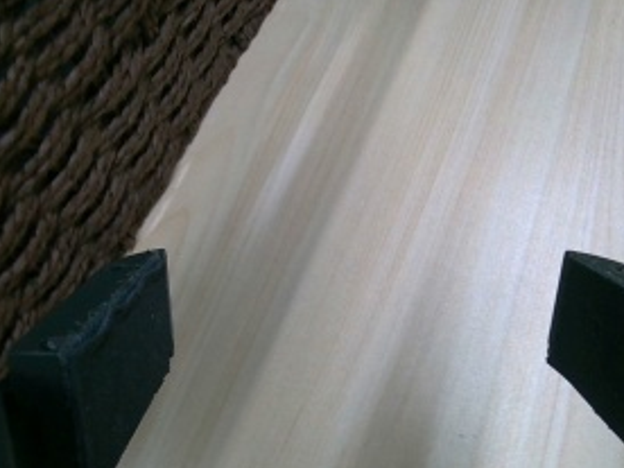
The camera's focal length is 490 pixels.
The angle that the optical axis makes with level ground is 65°.
